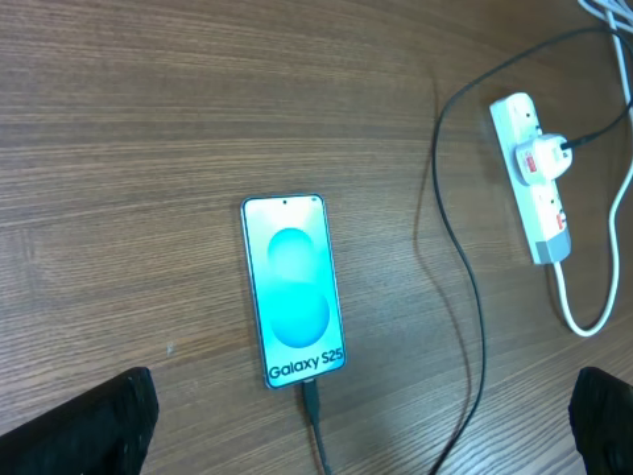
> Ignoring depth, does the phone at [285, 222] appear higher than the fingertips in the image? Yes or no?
Yes.
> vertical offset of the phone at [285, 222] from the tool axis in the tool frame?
Down: 64 mm.
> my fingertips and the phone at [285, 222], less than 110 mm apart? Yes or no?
No.
